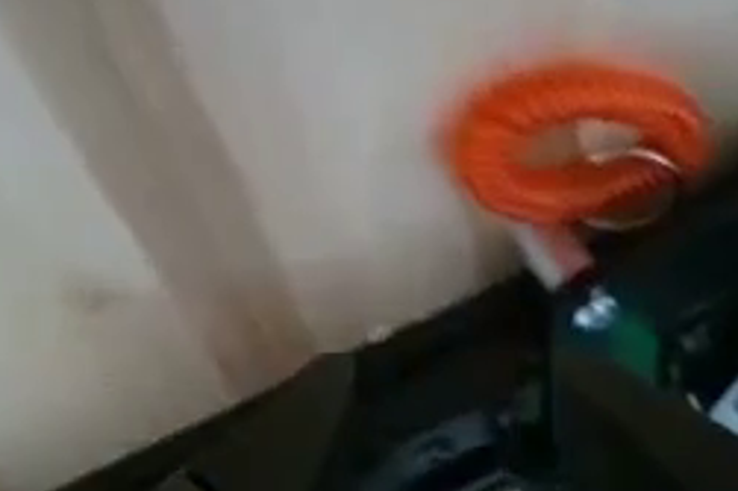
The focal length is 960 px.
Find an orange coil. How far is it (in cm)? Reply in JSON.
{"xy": [565, 92], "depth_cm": 17.6}
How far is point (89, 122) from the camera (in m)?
0.14
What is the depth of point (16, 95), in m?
0.13
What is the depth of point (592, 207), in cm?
19.9
